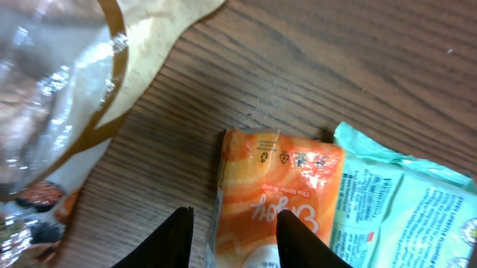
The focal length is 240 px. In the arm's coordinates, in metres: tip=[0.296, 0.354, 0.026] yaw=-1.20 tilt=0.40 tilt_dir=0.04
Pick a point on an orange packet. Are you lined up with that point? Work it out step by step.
Orange packet: at (280, 170)
Where the gripper would land: (234, 216)
Error right in the image ≈ 0.019 m
Error up in the image ≈ 0.018 m
Image right, in the arm's axes = (cos(yaw), sin(yaw)) = (cos(-1.20), sin(-1.20)) = (0.362, -0.932)
Image up, in the arm's axes = (-sin(yaw), cos(yaw)) = (0.932, 0.362)
Move = error right × image right + error up × image up = 0.019 × (0.362, -0.932) + 0.018 × (0.932, 0.362) = (0.024, -0.011) m
Goal = tip + move = (0.296, 0.354) + (0.024, -0.011) = (0.320, 0.343) m
Distance to move = √(0.024² + (-0.011)²) = 0.026 m
Lined up (within 0.02 m)? 0.026 ≥ 0.02, so no
